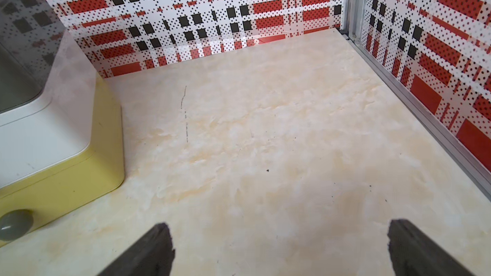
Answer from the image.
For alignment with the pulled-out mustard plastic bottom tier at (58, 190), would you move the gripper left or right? Left, as far as I can tell.
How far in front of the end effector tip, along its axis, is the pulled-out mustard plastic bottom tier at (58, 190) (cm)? Roughly 13.4 cm ahead of the tips.
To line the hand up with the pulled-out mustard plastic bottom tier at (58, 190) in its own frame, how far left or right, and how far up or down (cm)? The sideways and vertical offset from the gripper's axis to the pulled-out mustard plastic bottom tier at (58, 190) is 25.7 cm to the left and 10.9 cm down.
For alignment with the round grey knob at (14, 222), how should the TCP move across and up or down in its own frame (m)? The alignment correction needed for the round grey knob at (14, 222) in gripper coordinates is 0.284 m to the left and 0.123 m down.
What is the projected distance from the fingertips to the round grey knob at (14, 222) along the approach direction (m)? Looks like 0.104 m.
